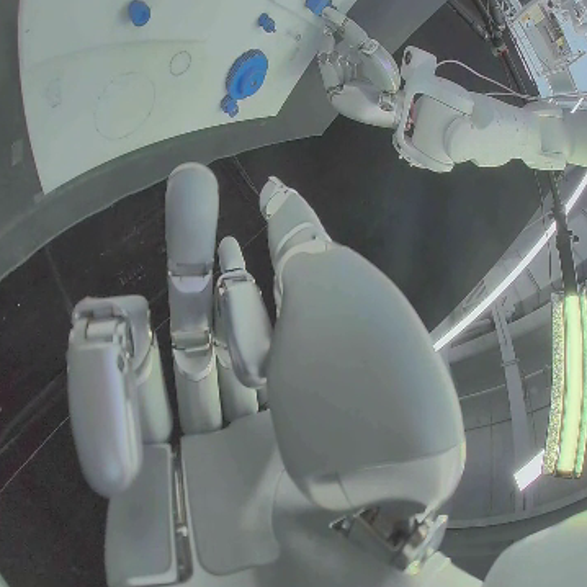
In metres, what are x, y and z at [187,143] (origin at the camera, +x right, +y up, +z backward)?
(-0.153, 0.171, -0.265)

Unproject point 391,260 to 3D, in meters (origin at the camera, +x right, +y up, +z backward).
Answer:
(0.454, 0.117, -0.957)

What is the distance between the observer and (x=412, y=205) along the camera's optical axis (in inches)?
32.55

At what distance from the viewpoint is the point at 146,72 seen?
0.431ft

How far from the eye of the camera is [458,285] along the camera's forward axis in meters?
0.913

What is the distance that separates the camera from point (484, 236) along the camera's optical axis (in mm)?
779

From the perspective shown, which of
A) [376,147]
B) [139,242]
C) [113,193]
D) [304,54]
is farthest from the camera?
[376,147]

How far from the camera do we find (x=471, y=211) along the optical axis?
0.759m

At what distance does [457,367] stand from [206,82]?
308.0cm

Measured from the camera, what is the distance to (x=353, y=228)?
932 mm

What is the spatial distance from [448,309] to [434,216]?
414mm

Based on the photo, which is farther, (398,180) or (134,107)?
(398,180)

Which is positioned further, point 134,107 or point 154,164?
point 154,164

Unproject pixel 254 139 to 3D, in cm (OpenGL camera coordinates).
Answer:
(-8.3, 25.8, -41.5)

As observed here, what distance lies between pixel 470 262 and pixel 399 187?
47.0 centimetres

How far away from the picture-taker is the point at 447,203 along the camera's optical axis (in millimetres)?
781

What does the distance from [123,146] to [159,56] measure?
0.298 ft

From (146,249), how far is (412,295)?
1.148m

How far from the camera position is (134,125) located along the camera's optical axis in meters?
0.168

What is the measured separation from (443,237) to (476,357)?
6.944 feet

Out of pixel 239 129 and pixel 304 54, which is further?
pixel 239 129

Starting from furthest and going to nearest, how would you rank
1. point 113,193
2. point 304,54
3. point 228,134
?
point 228,134 > point 304,54 > point 113,193

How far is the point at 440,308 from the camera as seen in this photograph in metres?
0.988
